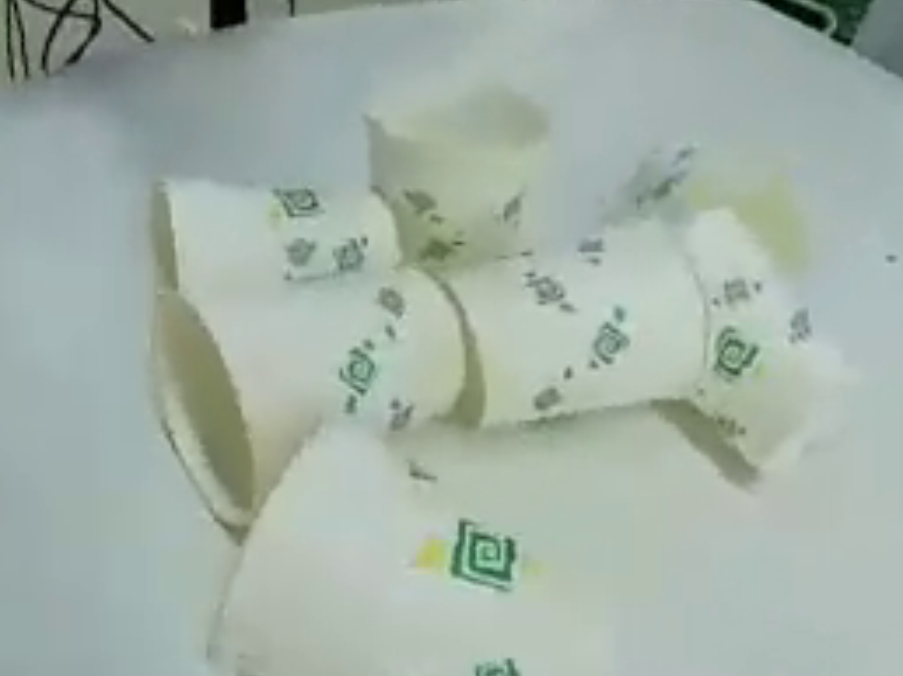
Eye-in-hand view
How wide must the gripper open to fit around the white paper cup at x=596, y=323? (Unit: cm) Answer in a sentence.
A grasp on the white paper cup at x=596, y=323 requires a jaw opening of about 5.4 centimeters.
